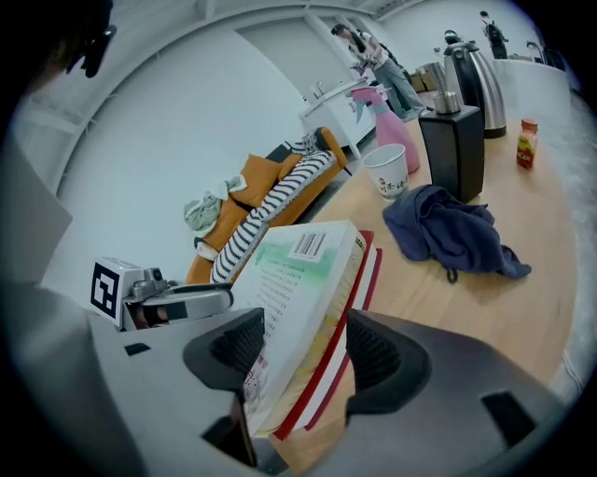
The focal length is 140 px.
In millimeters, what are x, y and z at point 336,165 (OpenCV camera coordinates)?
(324, -677, 1170)

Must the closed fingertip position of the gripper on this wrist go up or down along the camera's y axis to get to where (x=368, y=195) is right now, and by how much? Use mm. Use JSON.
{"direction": "up", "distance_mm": 154}

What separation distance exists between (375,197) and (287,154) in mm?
1554

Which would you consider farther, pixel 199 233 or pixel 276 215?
pixel 199 233

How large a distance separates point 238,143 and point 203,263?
1334 millimetres

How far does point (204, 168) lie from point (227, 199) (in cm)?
49.6

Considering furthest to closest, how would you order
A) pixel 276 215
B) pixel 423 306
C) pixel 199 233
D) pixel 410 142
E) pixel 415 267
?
pixel 199 233
pixel 276 215
pixel 410 142
pixel 415 267
pixel 423 306

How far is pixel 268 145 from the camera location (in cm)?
146.9

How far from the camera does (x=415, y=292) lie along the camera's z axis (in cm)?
13.4

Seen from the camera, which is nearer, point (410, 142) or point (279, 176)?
point (410, 142)

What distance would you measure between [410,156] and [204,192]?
170.3 centimetres

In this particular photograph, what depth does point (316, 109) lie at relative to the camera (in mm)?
1272

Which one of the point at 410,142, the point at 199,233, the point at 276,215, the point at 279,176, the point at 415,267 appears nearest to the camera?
the point at 415,267

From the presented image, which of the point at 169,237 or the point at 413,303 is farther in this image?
the point at 169,237

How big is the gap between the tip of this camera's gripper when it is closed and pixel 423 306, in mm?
147

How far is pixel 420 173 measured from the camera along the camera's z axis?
219 mm

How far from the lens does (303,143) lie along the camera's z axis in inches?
49.94

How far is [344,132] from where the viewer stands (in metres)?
1.342

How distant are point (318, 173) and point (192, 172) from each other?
4.289 feet

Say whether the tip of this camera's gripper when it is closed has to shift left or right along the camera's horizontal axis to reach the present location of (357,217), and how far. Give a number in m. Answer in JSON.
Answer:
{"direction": "right", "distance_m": 0.123}

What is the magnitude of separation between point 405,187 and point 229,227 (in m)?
1.421

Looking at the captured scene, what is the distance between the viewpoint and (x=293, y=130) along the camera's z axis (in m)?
1.534

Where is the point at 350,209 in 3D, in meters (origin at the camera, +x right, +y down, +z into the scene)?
(0.112, -0.069, 0.303)

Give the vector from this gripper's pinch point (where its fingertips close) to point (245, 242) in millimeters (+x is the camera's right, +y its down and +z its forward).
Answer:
(-416, -32, 944)

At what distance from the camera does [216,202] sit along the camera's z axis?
121.4cm

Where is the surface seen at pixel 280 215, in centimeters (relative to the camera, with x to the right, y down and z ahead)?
(-15.5, -18.7, 106.8)

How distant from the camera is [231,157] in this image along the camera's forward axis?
1.338m
